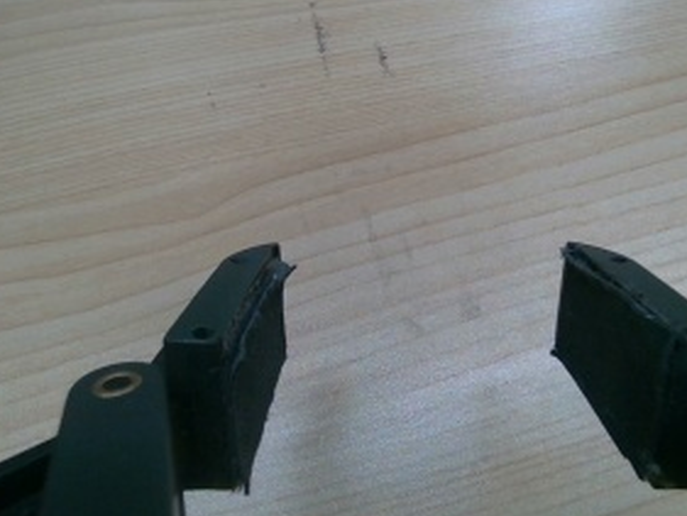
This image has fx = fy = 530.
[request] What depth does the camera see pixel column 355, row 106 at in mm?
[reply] around 185 millimetres
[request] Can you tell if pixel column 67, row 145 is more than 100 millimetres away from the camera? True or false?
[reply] true
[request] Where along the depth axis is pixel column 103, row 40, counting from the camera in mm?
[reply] around 212 millimetres
